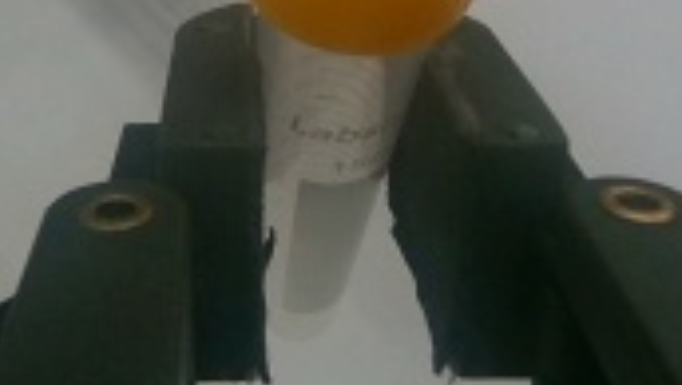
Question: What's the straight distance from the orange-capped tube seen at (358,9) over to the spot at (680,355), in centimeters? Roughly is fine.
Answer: Roughly 3 cm in a straight line.

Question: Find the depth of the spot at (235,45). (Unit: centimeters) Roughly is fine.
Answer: Roughly 8 cm.

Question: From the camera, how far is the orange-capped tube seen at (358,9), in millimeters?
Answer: Close to 59 mm.

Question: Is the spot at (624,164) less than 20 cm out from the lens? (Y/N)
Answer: N

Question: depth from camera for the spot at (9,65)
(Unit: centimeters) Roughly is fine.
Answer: 27 cm, roughly.

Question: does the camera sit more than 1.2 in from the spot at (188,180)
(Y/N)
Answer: Y

